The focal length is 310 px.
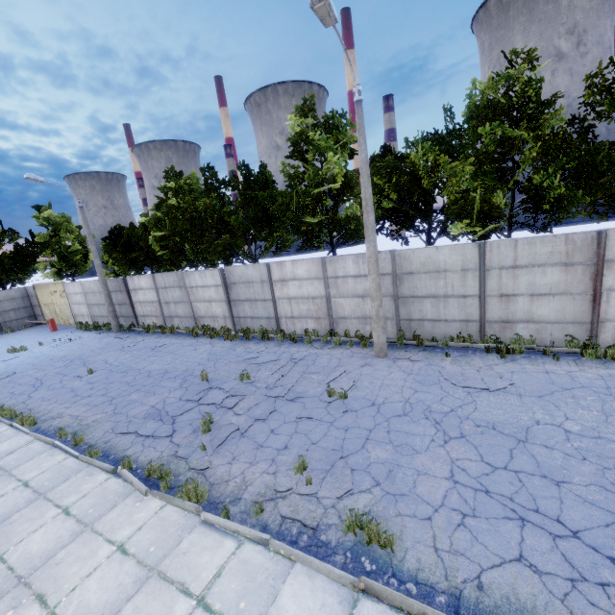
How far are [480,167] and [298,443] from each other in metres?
12.7

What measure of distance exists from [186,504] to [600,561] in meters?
6.41

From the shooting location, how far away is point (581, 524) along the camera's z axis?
4.62 metres

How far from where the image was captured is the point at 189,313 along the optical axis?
18.8m

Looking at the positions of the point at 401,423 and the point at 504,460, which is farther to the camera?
the point at 401,423

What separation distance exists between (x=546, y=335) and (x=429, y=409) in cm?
569

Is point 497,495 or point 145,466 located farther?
point 145,466

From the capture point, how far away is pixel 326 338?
539 inches

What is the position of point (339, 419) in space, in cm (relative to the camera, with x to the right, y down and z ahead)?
(84, 292, 803)

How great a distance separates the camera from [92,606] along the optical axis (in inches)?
175

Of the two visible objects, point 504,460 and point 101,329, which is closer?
point 504,460

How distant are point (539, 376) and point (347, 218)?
36.8 feet

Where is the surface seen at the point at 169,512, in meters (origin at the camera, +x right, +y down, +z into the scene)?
(-2.64, 3.92, 5.88)

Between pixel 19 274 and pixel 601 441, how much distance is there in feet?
133

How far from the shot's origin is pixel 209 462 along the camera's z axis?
711 centimetres

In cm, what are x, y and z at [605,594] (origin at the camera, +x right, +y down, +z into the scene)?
(366, 352, 377)

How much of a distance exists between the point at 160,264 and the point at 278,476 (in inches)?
865

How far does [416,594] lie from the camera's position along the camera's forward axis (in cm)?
404

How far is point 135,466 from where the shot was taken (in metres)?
7.33

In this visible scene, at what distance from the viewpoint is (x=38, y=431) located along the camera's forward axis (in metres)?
9.58

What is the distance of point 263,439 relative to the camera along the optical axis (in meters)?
7.65

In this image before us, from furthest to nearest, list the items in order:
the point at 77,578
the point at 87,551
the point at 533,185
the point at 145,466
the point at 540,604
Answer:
the point at 533,185, the point at 145,466, the point at 87,551, the point at 77,578, the point at 540,604

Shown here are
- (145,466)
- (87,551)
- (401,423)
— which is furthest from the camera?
(401,423)
